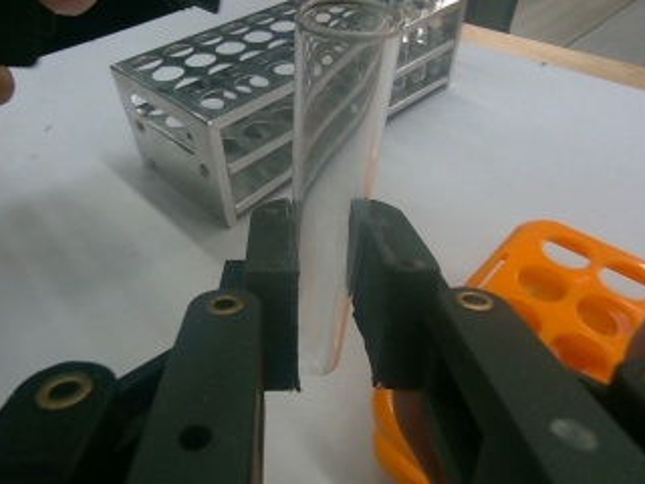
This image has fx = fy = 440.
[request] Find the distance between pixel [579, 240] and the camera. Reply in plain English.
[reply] Maybe 19cm.
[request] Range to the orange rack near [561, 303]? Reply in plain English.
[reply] That's 17cm.
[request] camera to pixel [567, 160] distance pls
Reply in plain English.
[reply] 31cm, roughly.
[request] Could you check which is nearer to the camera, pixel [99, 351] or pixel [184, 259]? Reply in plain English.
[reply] Pixel [99, 351] is closer to the camera.
